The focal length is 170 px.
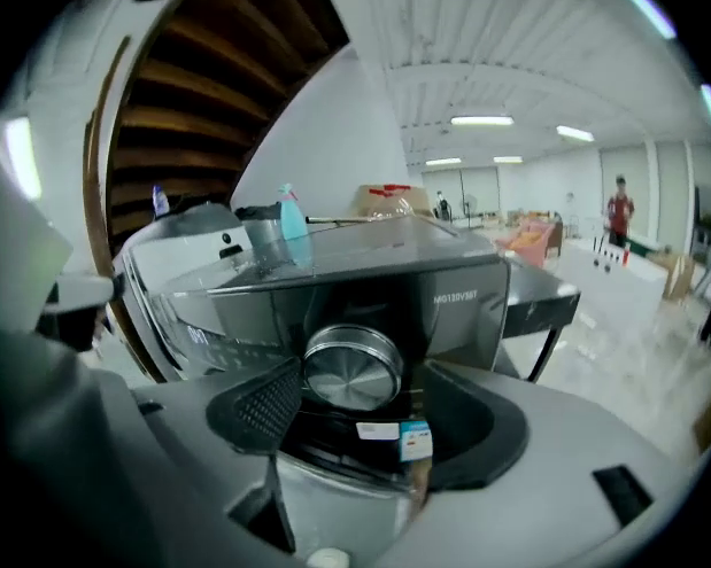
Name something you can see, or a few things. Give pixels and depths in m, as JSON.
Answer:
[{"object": "washer", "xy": [370, 288], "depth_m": 0.096}, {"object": "dial", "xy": [353, 370], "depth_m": 0.095}, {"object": "labels", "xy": [395, 434], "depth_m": 0.138}]

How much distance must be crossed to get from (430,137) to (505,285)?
485.4cm

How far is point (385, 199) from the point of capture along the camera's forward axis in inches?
31.43

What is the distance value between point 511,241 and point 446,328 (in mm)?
3053

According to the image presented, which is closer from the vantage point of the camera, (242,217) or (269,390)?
(269,390)

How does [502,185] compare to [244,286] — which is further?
[502,185]

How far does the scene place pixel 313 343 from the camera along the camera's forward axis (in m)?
0.106

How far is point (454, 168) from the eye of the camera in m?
4.278

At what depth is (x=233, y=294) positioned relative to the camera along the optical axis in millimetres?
117

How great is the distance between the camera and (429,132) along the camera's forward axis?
2897 mm

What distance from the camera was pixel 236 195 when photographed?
153.5 cm

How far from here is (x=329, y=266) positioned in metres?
0.101

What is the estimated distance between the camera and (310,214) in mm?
1554

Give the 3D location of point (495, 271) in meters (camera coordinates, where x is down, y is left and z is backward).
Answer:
(-0.007, -0.078, -0.081)

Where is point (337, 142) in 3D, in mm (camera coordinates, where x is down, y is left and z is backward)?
(-1218, 164, -1247)

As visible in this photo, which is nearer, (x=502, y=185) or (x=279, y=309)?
(x=279, y=309)

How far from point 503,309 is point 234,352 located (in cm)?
21.6

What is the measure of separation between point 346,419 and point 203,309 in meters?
0.169
